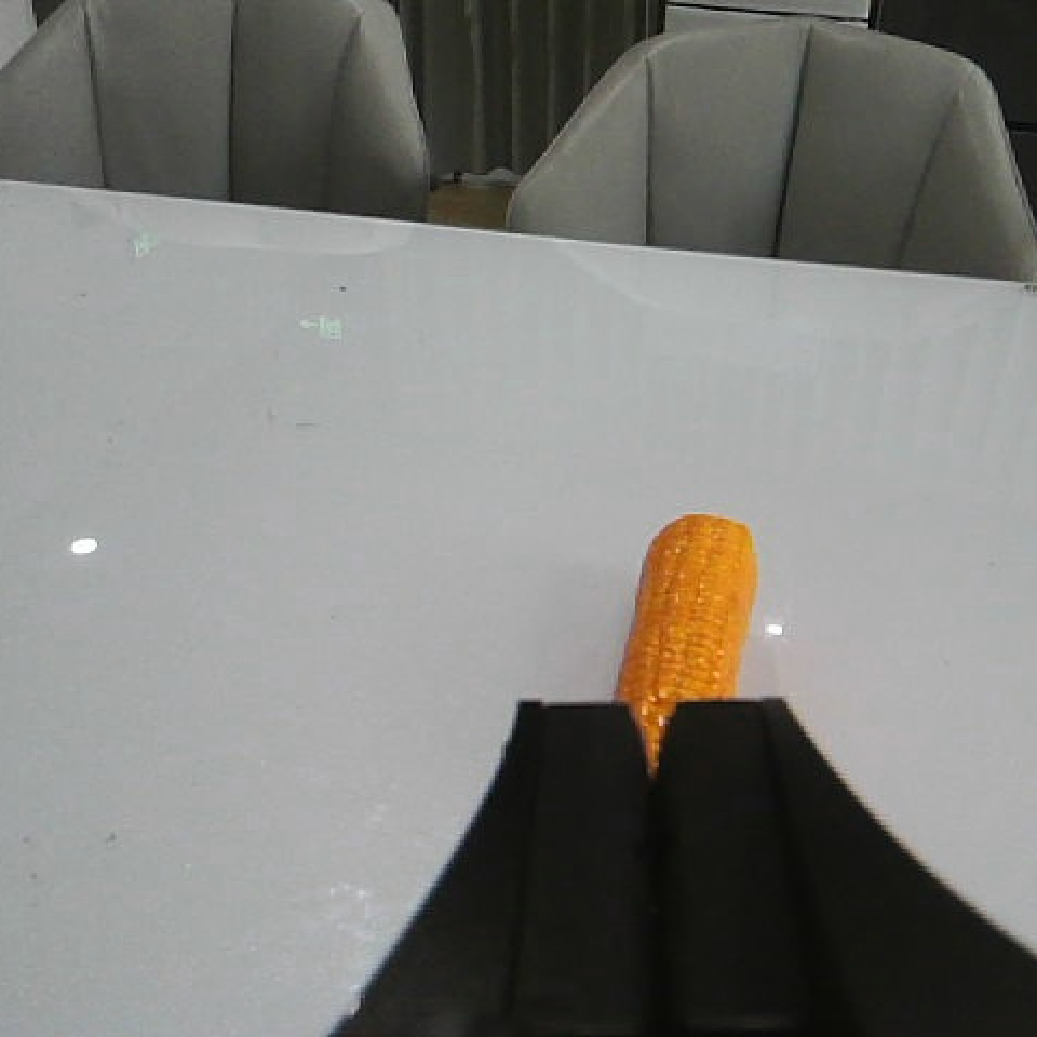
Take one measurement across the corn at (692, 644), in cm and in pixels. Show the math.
Actual span ≈ 3.8 cm
Edge pixels: (632, 632), (740, 654)
Span in pixels = √((740 - 632)² + (654 - 632)²) = 110 px
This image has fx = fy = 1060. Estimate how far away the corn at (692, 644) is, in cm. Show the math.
Depth = focal length × actual span / span in pixels = 1060 × 3.8 / 110 = 36.6 cm
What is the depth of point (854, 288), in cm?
84.7
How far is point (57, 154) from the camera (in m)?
1.092
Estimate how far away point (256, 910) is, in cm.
30.1
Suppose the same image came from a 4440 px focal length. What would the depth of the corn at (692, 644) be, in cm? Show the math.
Depth = focal length × actual span / span in pixels = 4440 × 3.8 / 110 = 153.4 cm
